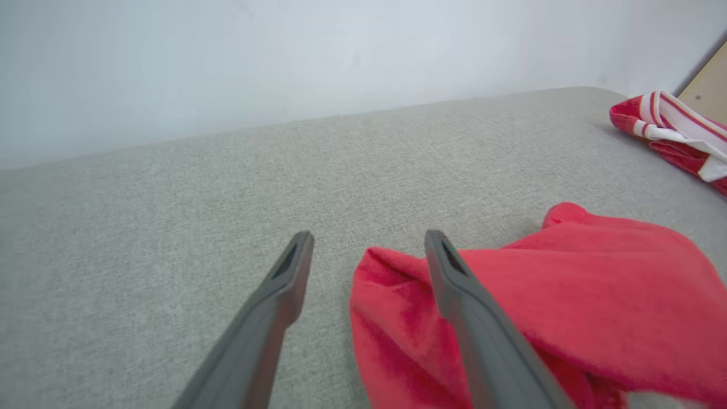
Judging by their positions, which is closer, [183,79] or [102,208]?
[102,208]

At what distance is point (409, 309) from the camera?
12.8 cm

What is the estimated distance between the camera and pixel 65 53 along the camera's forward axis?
0.289 meters

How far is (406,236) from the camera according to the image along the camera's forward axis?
0.180 metres

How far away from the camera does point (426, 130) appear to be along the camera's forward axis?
280 millimetres

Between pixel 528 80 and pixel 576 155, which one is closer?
pixel 576 155

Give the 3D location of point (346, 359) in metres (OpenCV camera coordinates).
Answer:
(-0.008, 0.067, 0.130)

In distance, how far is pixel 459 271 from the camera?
85 millimetres

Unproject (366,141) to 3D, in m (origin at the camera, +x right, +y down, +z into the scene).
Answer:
(0.003, -0.071, 0.257)

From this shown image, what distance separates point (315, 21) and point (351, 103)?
0.138 m

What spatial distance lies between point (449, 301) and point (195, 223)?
0.541ft

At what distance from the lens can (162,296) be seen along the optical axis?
5.61 inches

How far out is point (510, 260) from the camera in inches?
4.88

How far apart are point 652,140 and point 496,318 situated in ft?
1.241

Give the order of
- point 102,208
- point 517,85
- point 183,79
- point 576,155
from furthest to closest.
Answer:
point 517,85, point 183,79, point 576,155, point 102,208

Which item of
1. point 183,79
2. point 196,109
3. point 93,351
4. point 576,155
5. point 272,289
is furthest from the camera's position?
point 196,109

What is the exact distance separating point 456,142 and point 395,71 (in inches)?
10.70

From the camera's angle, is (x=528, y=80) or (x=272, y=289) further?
(x=528, y=80)

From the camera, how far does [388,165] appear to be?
232 mm

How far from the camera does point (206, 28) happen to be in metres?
0.329

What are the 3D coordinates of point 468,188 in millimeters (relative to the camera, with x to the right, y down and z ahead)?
(83, -23, 219)

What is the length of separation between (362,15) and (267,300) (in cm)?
44.2

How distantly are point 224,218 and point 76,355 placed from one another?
0.097 m
